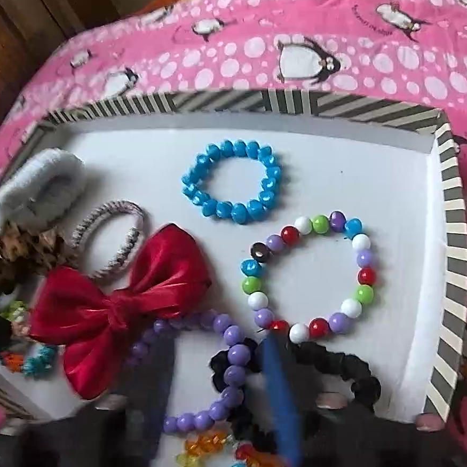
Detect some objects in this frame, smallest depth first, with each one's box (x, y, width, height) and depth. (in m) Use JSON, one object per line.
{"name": "black scrunchie", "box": [209, 338, 172, 116], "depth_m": 0.112}
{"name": "multicolored bead bracelet", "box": [131, 310, 125, 124], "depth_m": 0.137}
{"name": "multicolored bead bracelet", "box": [241, 211, 135, 132], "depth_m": 0.139}
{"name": "red velvet bow", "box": [30, 224, 181, 176], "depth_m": 0.170}
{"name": "multicolored bead bracelet", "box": [181, 140, 101, 85], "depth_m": 0.180}
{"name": "braided hair tie", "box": [68, 200, 77, 83], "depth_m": 0.217}

